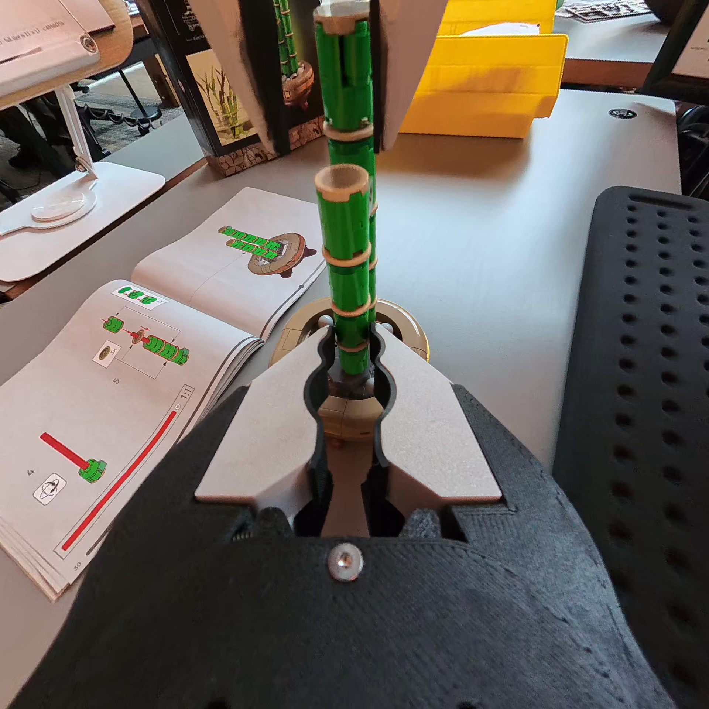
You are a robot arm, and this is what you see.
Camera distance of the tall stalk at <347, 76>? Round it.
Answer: approx. 3 inches
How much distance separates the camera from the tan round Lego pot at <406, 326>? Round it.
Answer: approx. 7 inches
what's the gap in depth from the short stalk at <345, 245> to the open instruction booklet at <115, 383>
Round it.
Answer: approx. 6 inches
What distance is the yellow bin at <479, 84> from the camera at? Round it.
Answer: approx. 15 inches
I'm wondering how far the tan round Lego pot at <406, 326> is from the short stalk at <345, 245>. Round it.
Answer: approx. 4 inches
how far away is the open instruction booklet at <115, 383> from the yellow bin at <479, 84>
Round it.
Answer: approx. 20 inches
